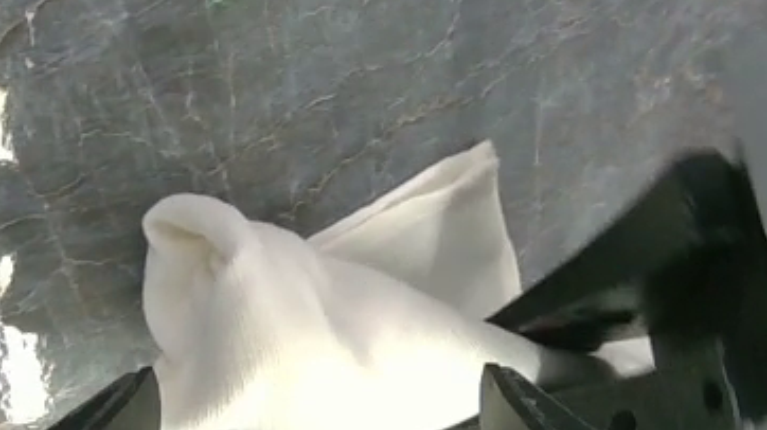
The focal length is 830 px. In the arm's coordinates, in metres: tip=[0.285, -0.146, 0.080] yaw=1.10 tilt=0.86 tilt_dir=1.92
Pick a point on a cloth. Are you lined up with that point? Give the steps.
Cloth: at (346, 335)
Going straight down, the gripper lands at: (213, 334)
Error right in the picture ≈ 0.029 m
Error up in the picture ≈ -0.004 m
Picture right, in the arm's axes = (cos(yaw), sin(yaw)) = (cos(1.10), sin(1.10)) = (0.454, 0.891)
Picture up, in the arm's axes = (-sin(yaw), cos(yaw)) = (-0.891, 0.454)
Move = error right · picture right + error up · picture up = 0.029 · (0.454, 0.891) + (-0.004) · (-0.891, 0.454) = (0.017, 0.024) m
Goal = tip + move = (0.285, -0.146) + (0.017, 0.024) = (0.302, -0.122) m
Distance to move = √(0.017² + 0.024²) = 0.029 m
Lined up (within 0.02 m)? 0.029 ≥ 0.02, so no
